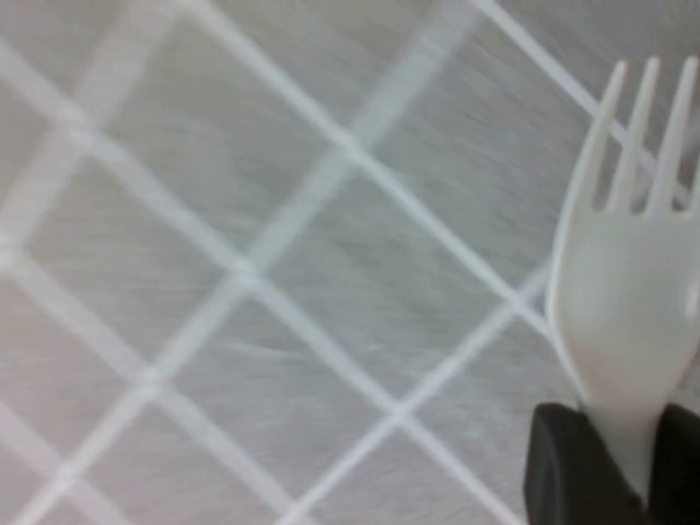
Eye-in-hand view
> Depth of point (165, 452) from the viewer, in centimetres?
17.4 cm
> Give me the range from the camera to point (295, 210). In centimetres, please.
15.5 cm
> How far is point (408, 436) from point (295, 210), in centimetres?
6.3 cm
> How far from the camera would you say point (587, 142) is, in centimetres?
14.2 cm
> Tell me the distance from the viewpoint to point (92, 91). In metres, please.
0.156 m
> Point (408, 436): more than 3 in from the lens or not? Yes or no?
yes
